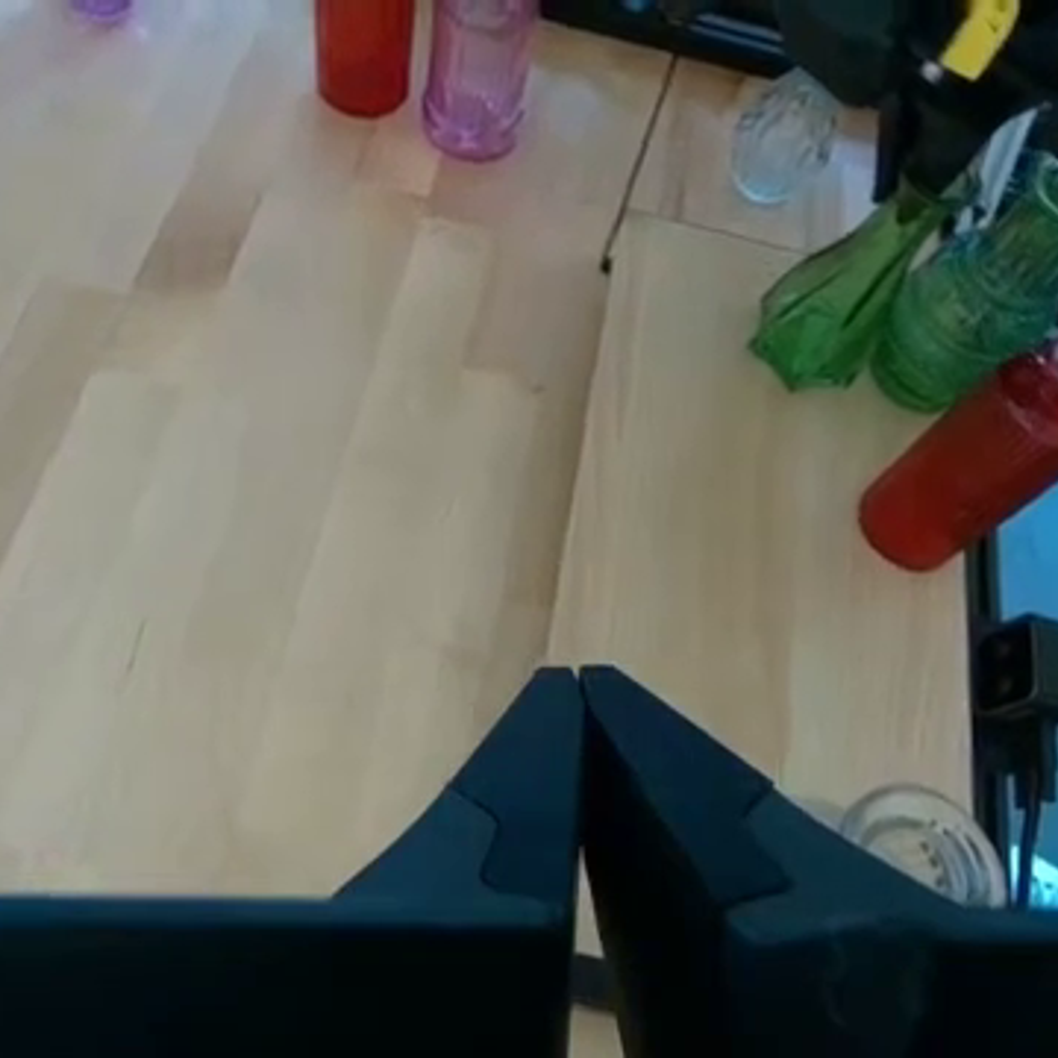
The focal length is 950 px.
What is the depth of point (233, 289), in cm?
53.2
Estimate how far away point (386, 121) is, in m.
0.60
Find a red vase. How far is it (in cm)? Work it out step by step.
Position in the image: (1033, 424)
Edge pixels: (962, 404), (1033, 498)
Size in the image = √((1033 − 962)² + (498 − 404)²) = 118 px
Actual size ≈ 4.8 cm
Depth = focal length × actual size / size in the image = 950 × 4.8 / 118 = 38.6 cm
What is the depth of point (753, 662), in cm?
43.0
